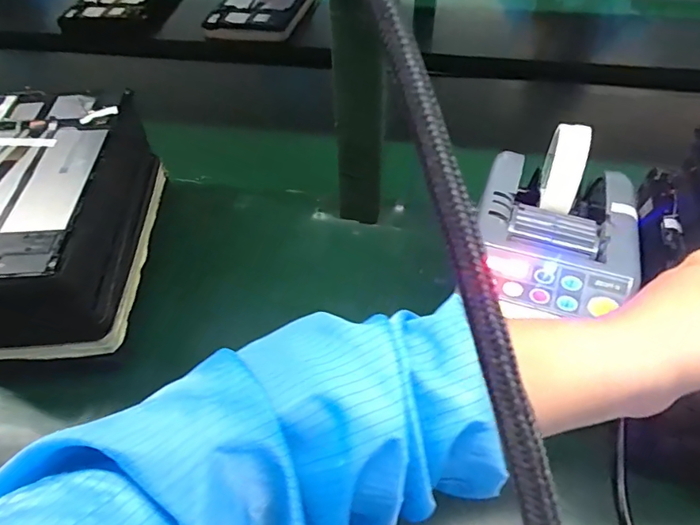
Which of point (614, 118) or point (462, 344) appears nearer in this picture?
point (462, 344)

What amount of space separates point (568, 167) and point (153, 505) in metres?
0.338

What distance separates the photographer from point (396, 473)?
228 mm

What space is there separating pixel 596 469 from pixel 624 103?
1326 millimetres

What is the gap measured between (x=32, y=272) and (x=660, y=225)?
488 mm

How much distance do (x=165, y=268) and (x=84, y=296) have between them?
14.4 centimetres

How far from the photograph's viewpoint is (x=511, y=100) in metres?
1.420

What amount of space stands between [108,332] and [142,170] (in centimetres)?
18.0

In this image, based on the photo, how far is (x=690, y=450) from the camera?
333 mm

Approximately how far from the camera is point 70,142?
41.9 centimetres

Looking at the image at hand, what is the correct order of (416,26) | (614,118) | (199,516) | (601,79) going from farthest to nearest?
(614,118) → (416,26) → (601,79) → (199,516)

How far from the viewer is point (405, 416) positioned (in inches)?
8.69

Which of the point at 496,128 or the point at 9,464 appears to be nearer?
the point at 9,464

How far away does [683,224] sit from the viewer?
0.415m

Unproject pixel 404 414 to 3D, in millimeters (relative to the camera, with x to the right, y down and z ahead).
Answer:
(24, 68, 220)

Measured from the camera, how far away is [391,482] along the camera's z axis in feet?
0.757

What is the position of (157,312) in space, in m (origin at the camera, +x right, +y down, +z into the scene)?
(-0.187, 0.049, 0.466)

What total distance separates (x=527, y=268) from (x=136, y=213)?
354 millimetres

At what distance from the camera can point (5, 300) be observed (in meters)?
0.333

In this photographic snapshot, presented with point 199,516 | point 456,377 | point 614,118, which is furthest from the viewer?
point 614,118

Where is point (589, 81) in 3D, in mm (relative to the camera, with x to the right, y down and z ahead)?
(416, -315, 871)

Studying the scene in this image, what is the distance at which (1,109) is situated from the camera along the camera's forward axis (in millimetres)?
432
